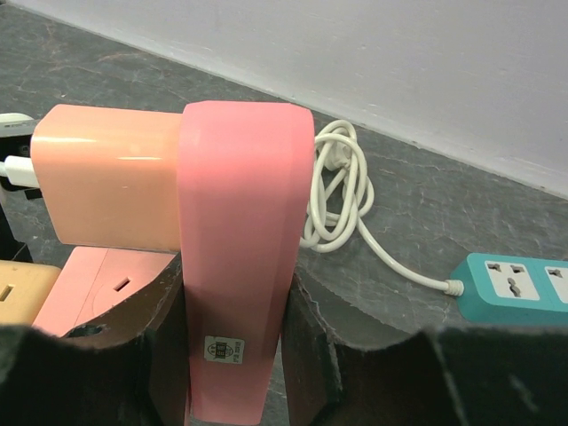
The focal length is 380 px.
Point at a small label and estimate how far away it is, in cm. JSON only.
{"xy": [223, 350], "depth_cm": 12.0}
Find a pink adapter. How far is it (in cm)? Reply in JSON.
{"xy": [161, 181], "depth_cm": 10.2}
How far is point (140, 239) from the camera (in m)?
0.116
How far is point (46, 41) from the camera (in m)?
0.594
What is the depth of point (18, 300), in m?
0.148
